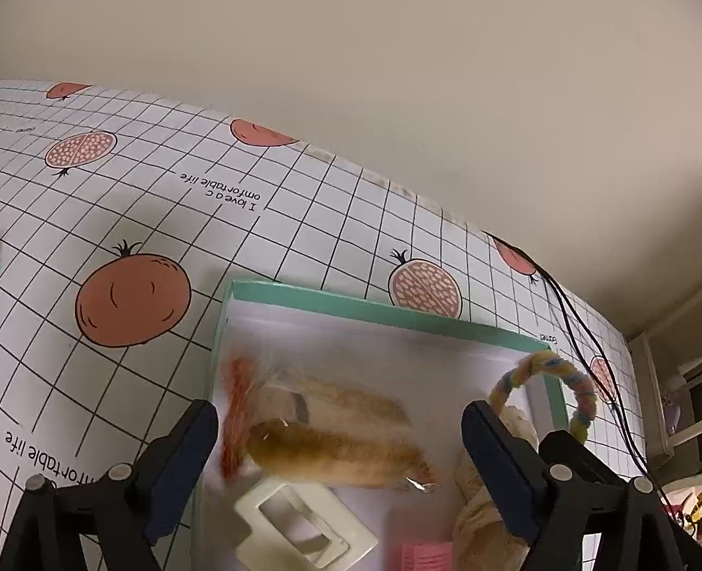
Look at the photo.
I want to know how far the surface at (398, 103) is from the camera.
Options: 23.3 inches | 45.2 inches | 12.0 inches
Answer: 12.0 inches
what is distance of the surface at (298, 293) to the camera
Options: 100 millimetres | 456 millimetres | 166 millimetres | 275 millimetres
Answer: 166 millimetres
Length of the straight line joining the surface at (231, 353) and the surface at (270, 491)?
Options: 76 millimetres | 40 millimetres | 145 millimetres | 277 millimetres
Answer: 76 millimetres
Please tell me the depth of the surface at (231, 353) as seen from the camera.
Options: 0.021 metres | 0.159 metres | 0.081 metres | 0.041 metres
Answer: 0.159 metres
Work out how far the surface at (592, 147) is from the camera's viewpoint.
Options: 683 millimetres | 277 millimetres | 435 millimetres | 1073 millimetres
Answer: 277 millimetres
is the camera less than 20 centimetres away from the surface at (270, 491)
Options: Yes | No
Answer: Yes
